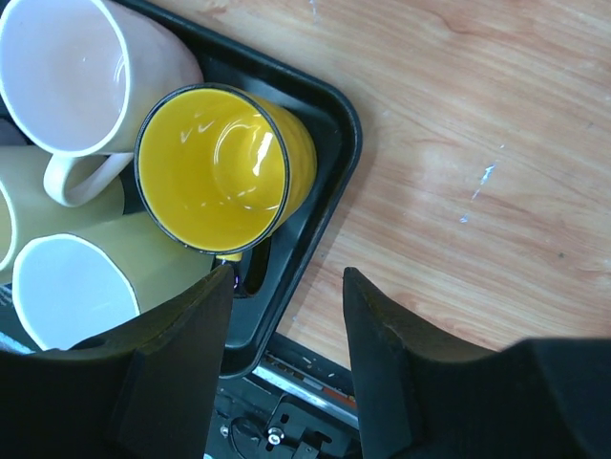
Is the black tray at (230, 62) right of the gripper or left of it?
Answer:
left
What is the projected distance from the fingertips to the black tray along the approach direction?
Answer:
about 174 mm
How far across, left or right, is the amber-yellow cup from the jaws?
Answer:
left: 49 mm
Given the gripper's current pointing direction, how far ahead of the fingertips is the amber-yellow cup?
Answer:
about 128 mm
